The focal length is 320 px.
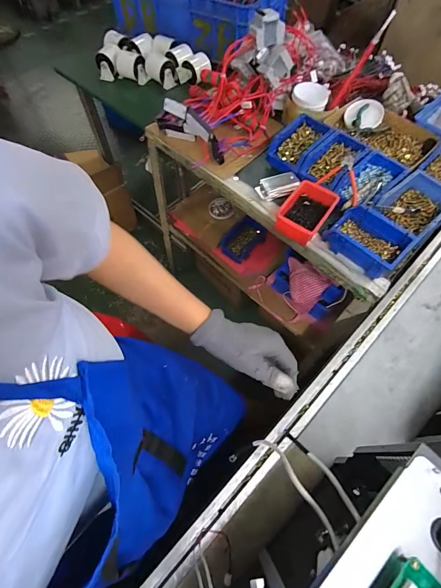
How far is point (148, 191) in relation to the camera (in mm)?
1664

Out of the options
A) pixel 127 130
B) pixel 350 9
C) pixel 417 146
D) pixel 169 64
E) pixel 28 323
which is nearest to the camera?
pixel 28 323

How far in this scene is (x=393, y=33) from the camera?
156.2 cm

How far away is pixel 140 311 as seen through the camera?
1.438m

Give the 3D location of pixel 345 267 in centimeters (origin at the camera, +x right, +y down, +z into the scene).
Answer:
(27.8, -5.8, 70.9)

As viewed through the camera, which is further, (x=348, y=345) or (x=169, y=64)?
(x=169, y=64)

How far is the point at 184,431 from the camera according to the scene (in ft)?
1.805

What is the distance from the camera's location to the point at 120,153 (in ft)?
6.698

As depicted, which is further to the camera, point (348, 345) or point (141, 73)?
point (141, 73)

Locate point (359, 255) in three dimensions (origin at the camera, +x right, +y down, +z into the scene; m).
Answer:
(0.297, -0.083, 0.680)

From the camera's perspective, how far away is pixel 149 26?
48.94 inches

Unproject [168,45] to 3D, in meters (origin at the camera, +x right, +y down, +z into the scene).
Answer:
(-0.182, -0.876, 1.121)

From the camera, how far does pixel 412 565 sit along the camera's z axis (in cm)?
28.2

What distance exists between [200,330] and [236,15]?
1.145 metres

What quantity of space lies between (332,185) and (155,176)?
0.585 meters

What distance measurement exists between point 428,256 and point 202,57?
0.959m

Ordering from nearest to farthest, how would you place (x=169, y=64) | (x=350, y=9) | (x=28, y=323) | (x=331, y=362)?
1. (x=28, y=323)
2. (x=331, y=362)
3. (x=169, y=64)
4. (x=350, y=9)

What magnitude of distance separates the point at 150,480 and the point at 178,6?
1.421 meters

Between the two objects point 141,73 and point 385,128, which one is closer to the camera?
point 385,128

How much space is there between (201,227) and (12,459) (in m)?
1.102

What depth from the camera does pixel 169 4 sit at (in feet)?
3.670

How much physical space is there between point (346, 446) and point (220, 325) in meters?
0.368

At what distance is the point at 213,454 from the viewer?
2.412 ft
